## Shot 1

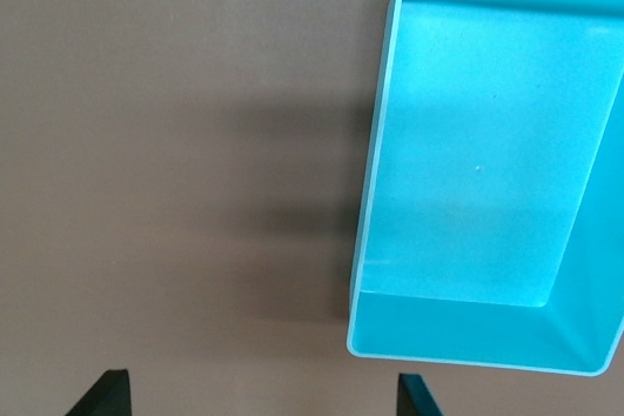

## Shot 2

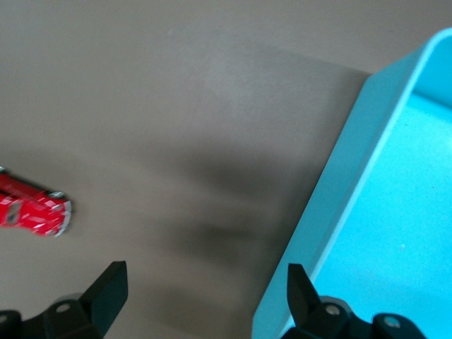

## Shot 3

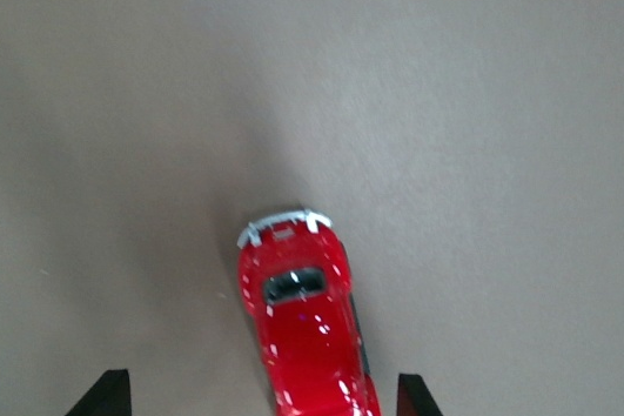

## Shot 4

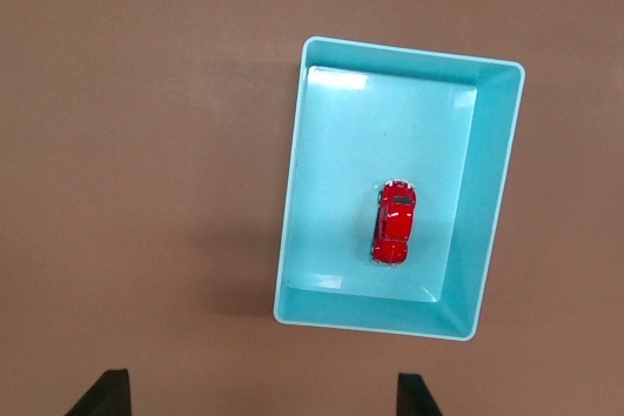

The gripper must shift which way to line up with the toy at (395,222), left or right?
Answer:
right
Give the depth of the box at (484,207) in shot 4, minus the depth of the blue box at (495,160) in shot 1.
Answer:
8.7 cm
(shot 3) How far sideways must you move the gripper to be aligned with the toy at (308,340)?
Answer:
1.5 cm right
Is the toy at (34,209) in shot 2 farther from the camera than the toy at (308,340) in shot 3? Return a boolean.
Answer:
true
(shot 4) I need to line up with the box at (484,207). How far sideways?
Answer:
23.4 cm right
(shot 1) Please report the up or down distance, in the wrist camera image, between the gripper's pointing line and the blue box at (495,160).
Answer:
8.4 cm up
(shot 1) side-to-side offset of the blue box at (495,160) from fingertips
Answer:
20.8 cm right
